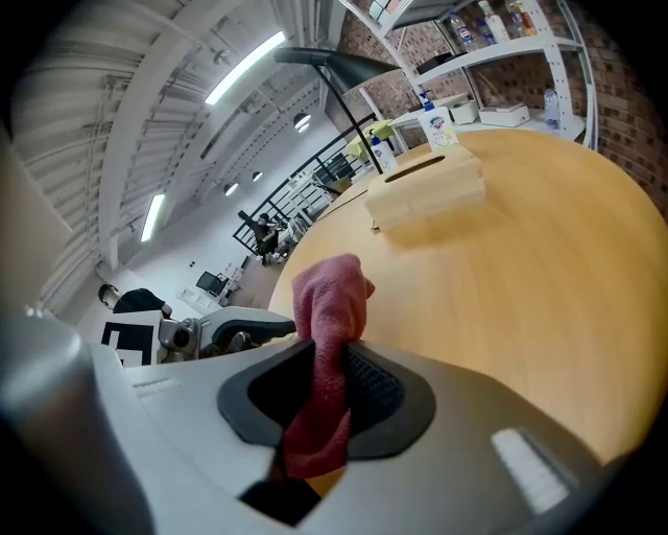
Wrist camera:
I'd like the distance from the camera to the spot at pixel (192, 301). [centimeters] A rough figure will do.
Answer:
Somewhere near 271 centimeters.
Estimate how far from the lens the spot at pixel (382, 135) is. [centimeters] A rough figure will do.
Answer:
Maybe 158 centimeters.
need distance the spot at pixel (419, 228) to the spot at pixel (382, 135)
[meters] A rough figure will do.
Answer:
That's roughly 2.04 meters.
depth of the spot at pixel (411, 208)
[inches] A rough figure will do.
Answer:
The camera is 11 inches from the spot at pixel (411, 208).
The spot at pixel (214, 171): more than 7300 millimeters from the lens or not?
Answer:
no
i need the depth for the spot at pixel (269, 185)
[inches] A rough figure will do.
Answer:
166 inches or so.
